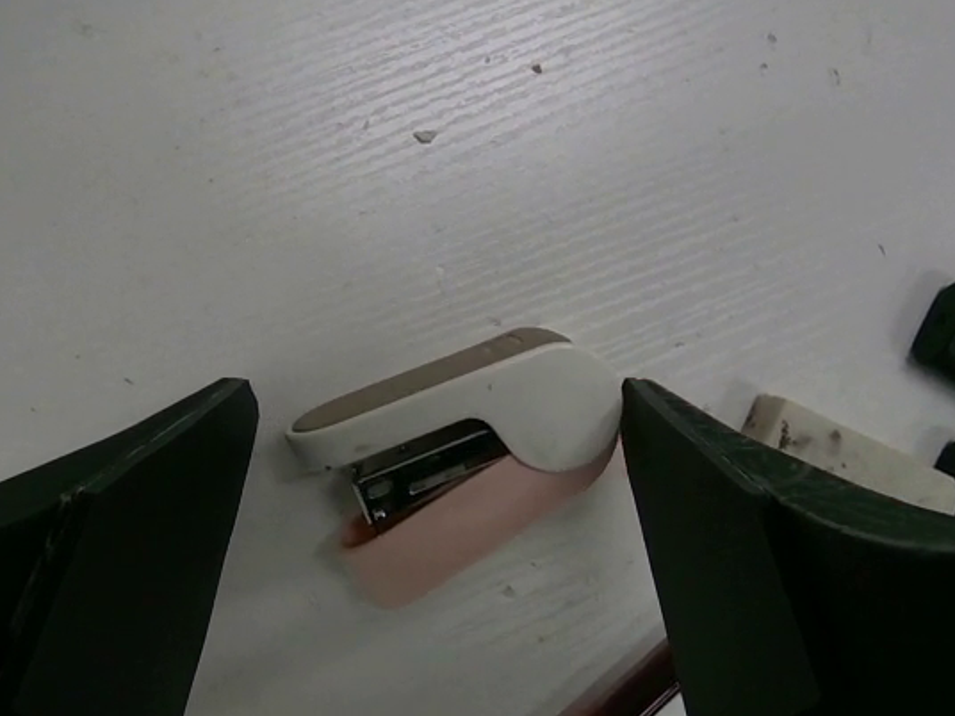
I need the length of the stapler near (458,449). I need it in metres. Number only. 0.058
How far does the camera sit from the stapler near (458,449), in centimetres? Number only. 14.0
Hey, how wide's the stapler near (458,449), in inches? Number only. 1.5
